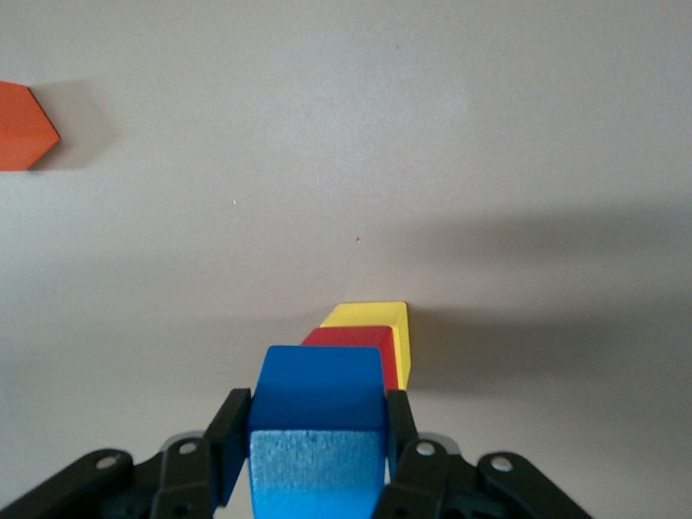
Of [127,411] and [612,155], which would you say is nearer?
[612,155]

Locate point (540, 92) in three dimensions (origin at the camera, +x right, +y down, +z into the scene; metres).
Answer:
(0.113, -0.100, 0.245)

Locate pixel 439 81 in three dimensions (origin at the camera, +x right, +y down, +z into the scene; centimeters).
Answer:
(5.6, -11.1, 25.7)

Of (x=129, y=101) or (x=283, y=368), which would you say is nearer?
(x=283, y=368)

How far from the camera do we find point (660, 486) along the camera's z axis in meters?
0.28

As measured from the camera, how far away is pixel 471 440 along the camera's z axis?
0.999ft

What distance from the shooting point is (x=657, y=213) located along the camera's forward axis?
245 millimetres

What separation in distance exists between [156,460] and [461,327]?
0.22m

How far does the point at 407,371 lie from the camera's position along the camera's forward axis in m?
0.28

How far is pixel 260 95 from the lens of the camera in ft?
0.93

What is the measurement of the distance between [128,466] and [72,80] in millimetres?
322

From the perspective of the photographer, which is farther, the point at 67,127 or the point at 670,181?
the point at 67,127

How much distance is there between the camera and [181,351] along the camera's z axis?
1.142 feet

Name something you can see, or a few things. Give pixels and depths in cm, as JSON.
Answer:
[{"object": "red block", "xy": [353, 337], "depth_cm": 23.2}, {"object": "blue block", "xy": [318, 431], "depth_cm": 13.2}, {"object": "yellow block", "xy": [373, 317], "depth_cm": 27.0}]

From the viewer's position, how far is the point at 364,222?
0.29 metres

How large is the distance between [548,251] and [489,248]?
36 mm

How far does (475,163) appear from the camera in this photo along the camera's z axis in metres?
0.26

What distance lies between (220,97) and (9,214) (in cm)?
22.8
